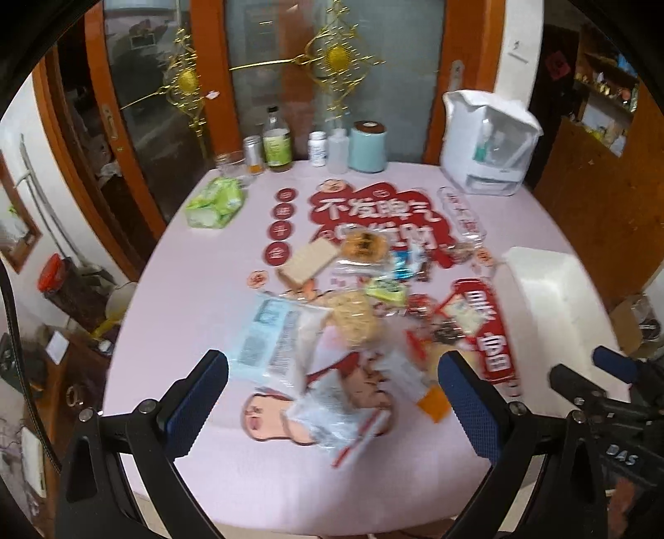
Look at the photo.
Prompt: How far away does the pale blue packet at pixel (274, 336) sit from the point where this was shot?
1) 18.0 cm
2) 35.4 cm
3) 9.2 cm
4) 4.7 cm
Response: 2

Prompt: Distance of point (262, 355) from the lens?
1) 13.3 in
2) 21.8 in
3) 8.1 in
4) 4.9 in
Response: 1

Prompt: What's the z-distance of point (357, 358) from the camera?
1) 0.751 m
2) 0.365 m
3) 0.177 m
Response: 2

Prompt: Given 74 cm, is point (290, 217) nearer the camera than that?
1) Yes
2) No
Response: 1

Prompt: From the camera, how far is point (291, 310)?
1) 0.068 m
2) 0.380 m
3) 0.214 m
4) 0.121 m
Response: 2

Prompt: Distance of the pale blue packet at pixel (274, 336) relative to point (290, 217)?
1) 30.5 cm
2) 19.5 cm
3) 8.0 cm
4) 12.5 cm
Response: 1

